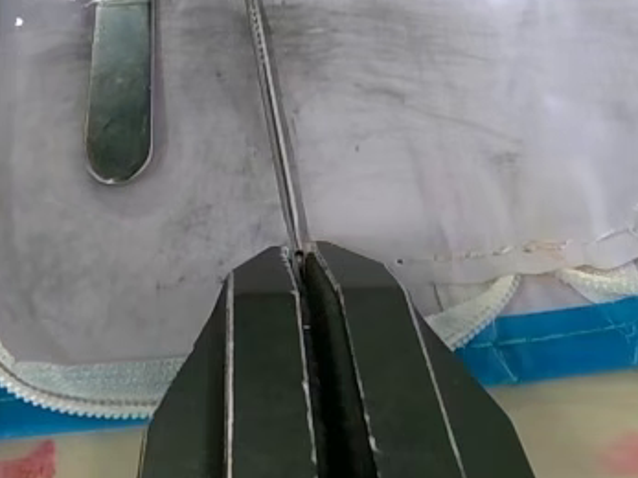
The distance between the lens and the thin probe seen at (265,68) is 125 millimeters.
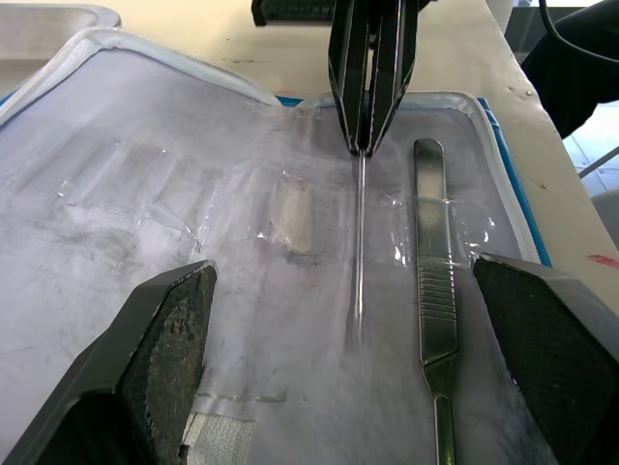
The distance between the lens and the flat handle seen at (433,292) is 95 millimeters.
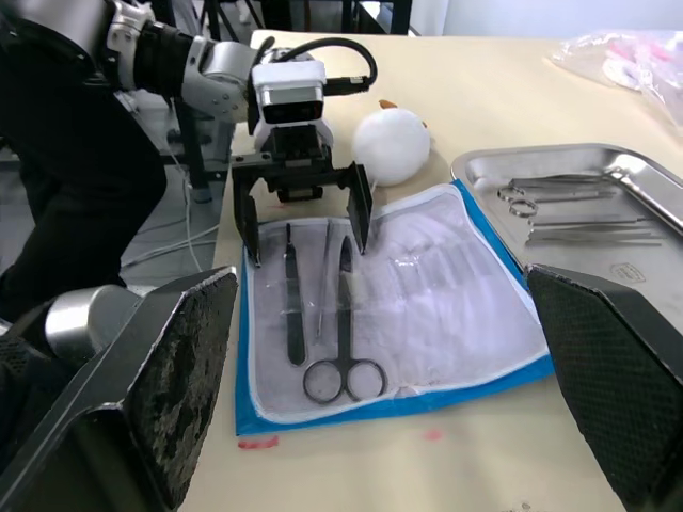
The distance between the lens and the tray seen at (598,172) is 400 millimeters.
